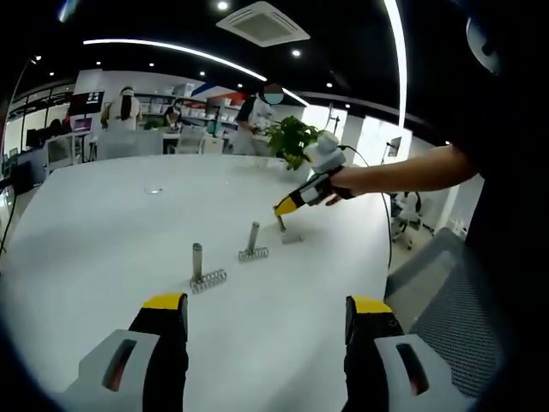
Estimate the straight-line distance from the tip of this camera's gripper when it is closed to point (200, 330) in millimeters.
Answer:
110

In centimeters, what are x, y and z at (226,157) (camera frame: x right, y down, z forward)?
(-32.1, -38.7, 120.4)

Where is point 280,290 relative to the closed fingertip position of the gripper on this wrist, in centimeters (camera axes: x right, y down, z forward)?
(0.8, 5.1, 12.3)

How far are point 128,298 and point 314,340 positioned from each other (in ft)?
0.747

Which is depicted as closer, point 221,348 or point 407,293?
point 221,348

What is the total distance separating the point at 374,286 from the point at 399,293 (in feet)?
0.250

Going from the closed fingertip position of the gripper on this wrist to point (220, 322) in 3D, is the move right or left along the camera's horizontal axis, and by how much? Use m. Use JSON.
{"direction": "left", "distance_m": 0.060}

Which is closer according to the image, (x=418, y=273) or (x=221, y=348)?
(x=221, y=348)

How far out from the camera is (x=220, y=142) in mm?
3168

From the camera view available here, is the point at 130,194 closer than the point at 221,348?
No

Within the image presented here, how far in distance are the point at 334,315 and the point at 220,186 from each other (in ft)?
1.686

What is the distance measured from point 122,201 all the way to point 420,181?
0.670 m

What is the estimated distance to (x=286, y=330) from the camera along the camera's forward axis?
0.178m

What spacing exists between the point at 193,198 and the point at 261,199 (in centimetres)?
20.9

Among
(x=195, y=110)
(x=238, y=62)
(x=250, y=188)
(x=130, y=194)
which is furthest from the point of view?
(x=195, y=110)

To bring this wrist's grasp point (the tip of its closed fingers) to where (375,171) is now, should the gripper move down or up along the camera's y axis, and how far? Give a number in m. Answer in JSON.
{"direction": "up", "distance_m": 0.141}

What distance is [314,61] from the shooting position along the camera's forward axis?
9.321 ft

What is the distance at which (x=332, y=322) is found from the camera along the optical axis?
0.644 ft

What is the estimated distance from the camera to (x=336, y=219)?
1.820ft

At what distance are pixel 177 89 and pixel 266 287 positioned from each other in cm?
513.6

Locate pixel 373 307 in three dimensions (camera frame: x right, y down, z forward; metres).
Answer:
(0.061, 0.057, 0.085)

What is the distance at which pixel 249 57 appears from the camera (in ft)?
10.200

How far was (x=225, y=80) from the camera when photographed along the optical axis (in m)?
4.046

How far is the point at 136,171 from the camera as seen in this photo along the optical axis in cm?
56.6

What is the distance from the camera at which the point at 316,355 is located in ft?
0.488

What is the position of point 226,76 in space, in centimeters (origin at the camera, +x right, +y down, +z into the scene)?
(-130.4, -387.4, 398.7)

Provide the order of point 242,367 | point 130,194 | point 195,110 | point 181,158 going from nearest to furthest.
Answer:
point 242,367 < point 130,194 < point 181,158 < point 195,110
